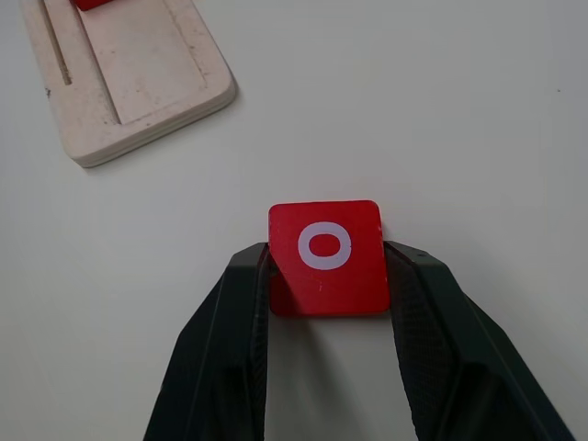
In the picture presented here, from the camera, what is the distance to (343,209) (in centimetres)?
10.0

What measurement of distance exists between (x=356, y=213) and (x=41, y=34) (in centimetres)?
14.3

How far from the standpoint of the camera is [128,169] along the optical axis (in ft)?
0.424

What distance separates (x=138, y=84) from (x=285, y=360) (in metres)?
0.110

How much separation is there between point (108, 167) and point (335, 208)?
0.276 ft

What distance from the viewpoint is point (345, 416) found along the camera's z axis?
0.099 meters

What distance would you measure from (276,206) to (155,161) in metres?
0.056

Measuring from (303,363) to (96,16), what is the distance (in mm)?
155

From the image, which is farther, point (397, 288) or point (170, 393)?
point (397, 288)

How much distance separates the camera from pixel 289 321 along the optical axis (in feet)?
0.356

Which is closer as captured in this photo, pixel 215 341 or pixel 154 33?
pixel 215 341

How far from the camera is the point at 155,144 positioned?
13.2 centimetres

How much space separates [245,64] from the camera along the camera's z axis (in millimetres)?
141

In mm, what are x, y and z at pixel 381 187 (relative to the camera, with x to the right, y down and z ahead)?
(31, -10, 121)

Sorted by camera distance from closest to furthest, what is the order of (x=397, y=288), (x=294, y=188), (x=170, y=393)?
1. (x=170, y=393)
2. (x=397, y=288)
3. (x=294, y=188)

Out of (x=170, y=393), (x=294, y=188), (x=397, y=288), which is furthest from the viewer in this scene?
(x=294, y=188)

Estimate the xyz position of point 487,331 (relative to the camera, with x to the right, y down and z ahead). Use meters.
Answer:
(0.035, 0.020, 0.063)

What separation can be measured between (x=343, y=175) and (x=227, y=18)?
0.278 feet

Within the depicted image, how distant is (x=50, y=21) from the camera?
0.148m

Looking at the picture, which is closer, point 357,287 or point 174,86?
point 357,287

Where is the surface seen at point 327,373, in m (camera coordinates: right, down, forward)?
(0.011, 0.044, 0.103)

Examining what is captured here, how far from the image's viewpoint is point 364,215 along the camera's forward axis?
0.326 ft

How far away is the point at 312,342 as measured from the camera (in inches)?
4.17
